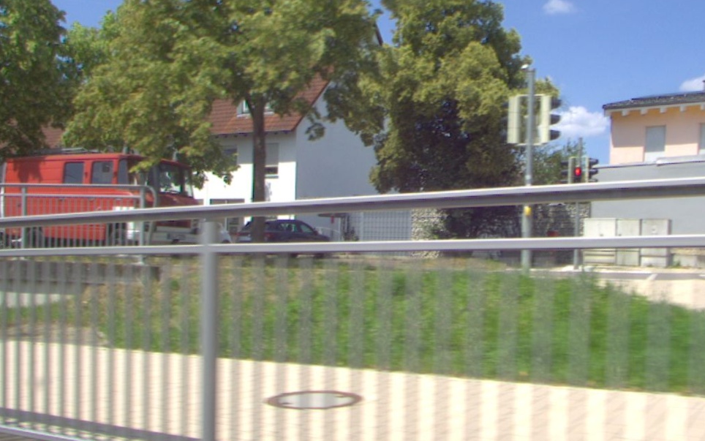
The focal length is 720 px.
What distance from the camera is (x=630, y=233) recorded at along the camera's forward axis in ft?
72.2

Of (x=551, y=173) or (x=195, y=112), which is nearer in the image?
(x=195, y=112)

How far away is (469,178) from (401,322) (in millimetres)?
14421

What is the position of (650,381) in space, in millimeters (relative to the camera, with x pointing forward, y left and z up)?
(5783, -2503, -1289)

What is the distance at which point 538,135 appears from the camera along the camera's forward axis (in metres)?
13.1

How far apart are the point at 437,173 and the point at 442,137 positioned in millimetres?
1460

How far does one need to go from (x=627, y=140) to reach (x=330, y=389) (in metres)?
28.2

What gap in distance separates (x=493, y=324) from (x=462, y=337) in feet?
1.23

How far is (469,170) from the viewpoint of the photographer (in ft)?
72.5

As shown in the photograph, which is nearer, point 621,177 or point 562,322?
point 562,322

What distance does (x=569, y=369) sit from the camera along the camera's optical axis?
626 centimetres

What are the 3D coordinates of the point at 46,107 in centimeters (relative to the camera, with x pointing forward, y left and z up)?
(2003, 811, 284)

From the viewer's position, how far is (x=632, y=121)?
30.9 m

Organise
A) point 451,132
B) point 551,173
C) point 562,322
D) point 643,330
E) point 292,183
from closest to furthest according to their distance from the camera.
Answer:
point 643,330 → point 562,322 → point 451,132 → point 551,173 → point 292,183

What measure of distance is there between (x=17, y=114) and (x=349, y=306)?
12594 mm

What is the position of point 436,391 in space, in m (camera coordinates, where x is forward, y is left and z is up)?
(5.80, -0.70, -1.36)

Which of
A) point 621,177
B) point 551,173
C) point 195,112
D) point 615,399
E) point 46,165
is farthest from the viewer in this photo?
point 551,173

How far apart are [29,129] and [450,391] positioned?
16281 millimetres

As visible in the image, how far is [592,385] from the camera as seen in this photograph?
5.84 metres

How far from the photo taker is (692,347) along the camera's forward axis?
20.4ft

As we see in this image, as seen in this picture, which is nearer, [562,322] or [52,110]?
[562,322]

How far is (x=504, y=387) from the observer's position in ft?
19.8

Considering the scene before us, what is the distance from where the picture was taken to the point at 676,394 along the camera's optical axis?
18.1ft
